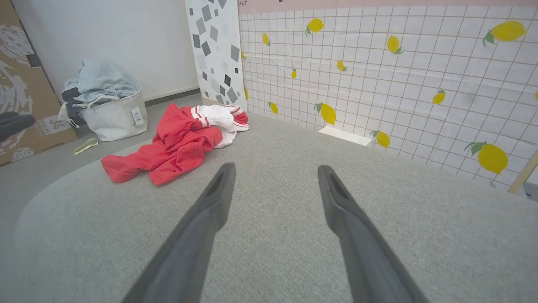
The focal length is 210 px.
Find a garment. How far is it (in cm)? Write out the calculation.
Position in the image: (185, 138)
Edge pixels: (129, 179), (205, 118)
Size in pixels = √((205 - 129)² + (179 - 118)²) = 97 px
True size ≈ 16.1 cm
Depth = focal length × true size / size in pixels = 210 × 16.1 / 97 = 34.9 cm
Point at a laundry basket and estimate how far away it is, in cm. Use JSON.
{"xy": [116, 119], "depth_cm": 126.8}
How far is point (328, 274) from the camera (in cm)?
18.7
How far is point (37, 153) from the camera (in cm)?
127.3
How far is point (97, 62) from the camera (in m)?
1.204
